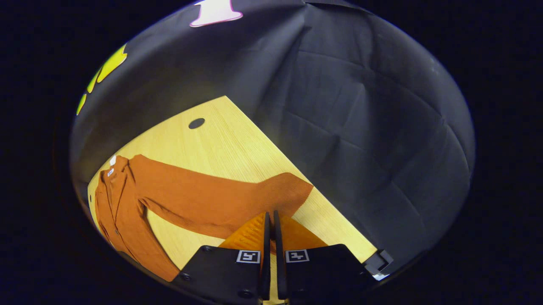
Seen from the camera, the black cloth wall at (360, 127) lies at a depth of 42.3 cm.
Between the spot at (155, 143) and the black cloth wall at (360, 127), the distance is 71.2 cm.
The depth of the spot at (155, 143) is 30.9 cm.
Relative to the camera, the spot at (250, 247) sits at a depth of 7.6 cm.
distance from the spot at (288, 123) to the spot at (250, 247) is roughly 67.1 cm
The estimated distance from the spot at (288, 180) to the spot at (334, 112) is 42.1 cm.
